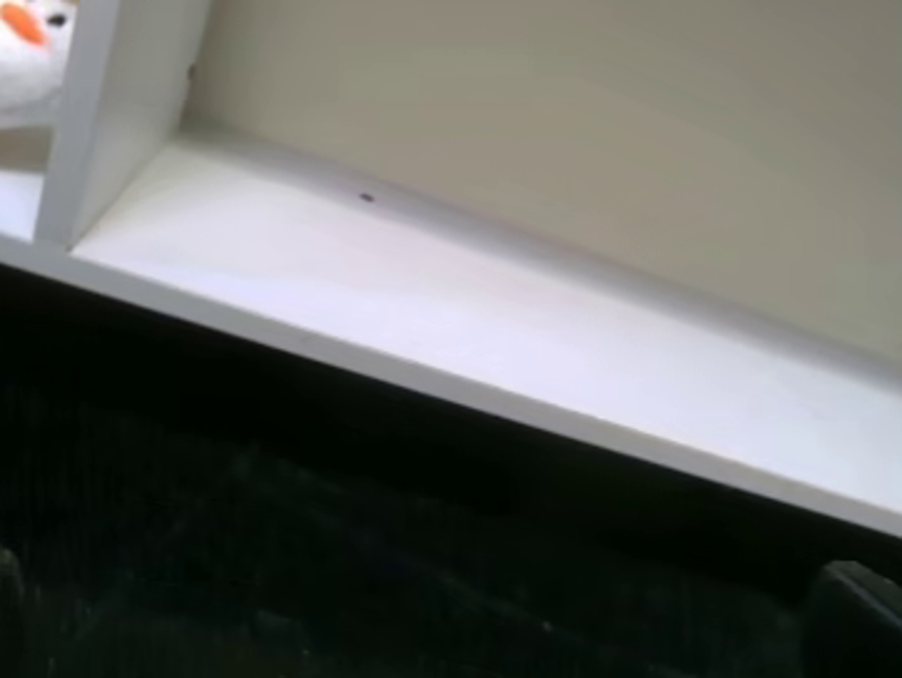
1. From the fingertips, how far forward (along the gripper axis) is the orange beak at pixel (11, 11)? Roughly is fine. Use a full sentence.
Along where the gripper points, the separation between its tips and the orange beak at pixel (11, 11) is 25 cm.
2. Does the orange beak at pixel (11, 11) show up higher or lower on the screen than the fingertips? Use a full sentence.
The orange beak at pixel (11, 11) is higher in the picture.
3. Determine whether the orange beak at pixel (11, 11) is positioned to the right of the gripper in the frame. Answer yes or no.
no
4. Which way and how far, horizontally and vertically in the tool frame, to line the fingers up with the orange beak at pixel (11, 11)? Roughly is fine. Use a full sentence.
The in-plane displacement from the gripper axis to the orange beak at pixel (11, 11) amounts to 16 cm to the left and 3 cm up.
